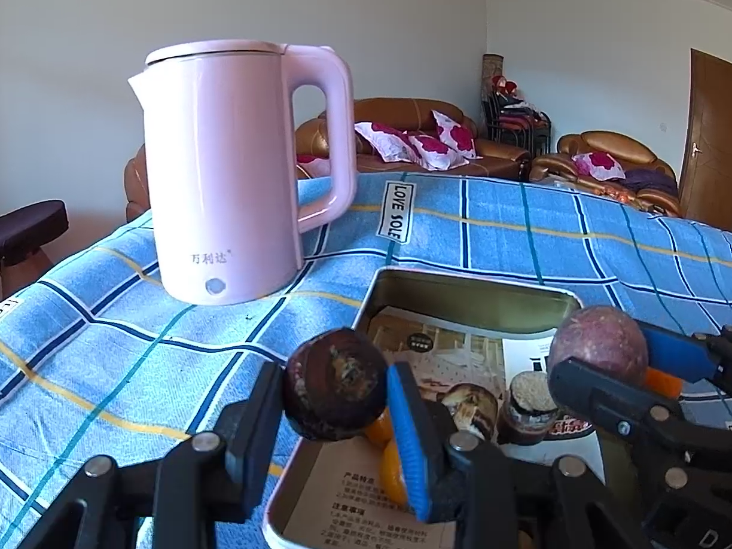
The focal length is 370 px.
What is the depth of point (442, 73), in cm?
324.0
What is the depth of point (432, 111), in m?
2.928
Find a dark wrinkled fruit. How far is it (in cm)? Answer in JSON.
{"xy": [334, 387], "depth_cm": 11.3}
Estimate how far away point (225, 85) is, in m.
0.234
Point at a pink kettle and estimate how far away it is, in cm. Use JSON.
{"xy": [231, 217], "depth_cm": 27.8}
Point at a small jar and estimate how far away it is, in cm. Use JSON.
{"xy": [530, 412], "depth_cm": 15.7}
